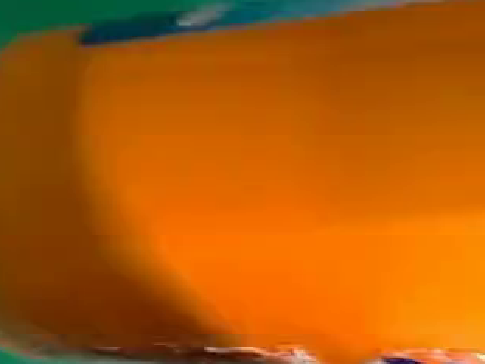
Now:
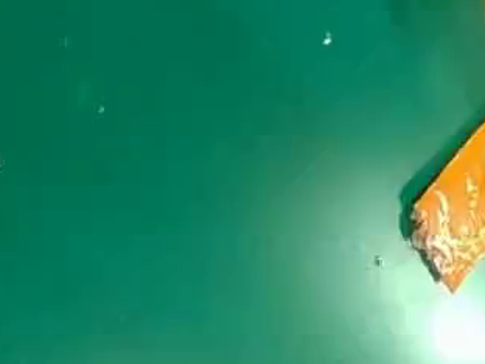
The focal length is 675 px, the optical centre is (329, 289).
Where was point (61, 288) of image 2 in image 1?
out of view
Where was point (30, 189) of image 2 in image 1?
out of view
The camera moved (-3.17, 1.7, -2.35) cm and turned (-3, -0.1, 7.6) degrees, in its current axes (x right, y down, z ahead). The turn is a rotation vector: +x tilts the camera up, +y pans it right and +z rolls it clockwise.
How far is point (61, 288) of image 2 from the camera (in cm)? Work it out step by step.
In image 1: out of view, so can't triangulate
Estimated depth ≈ 30.0 cm
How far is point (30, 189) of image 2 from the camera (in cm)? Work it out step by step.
In image 1: out of view, so can't triangulate
Estimated depth ≈ 26.5 cm
